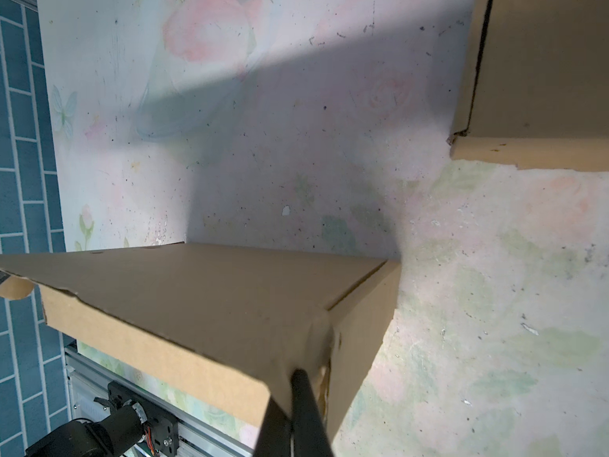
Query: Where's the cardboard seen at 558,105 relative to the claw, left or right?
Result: right
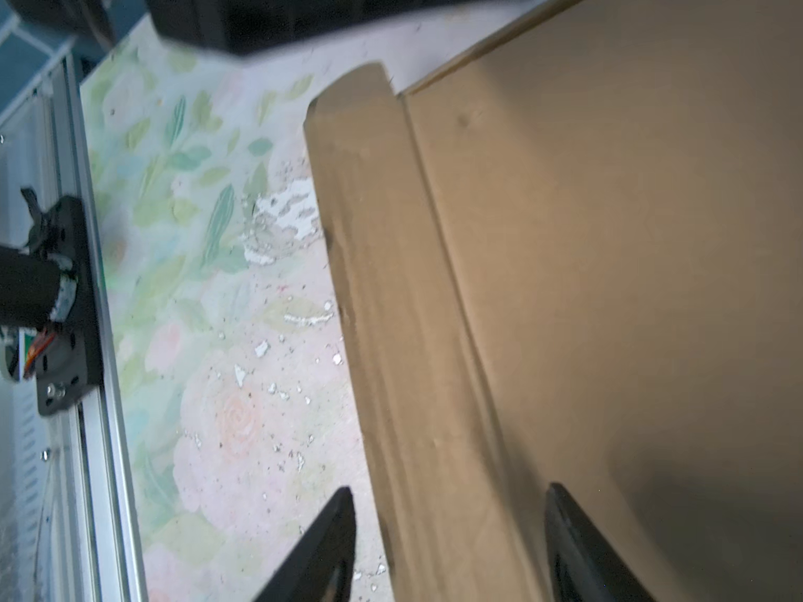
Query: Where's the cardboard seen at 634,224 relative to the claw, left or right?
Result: right
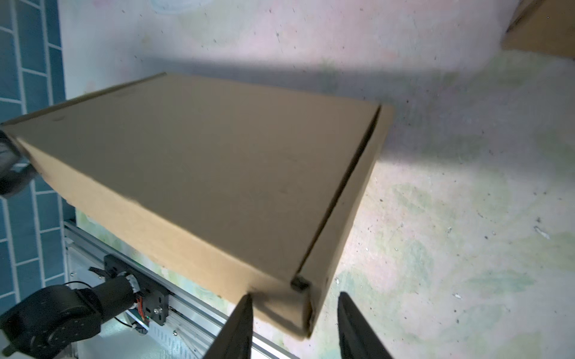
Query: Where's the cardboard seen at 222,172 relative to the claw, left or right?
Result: left
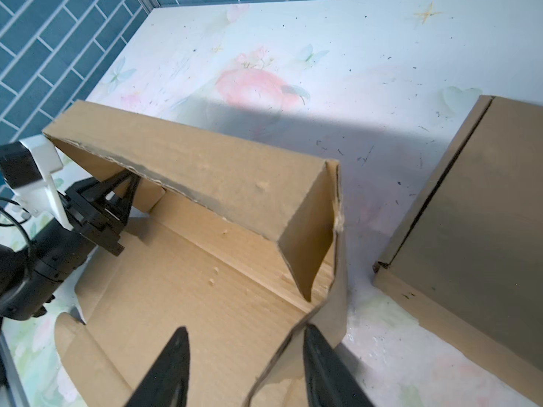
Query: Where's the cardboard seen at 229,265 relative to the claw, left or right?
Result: left
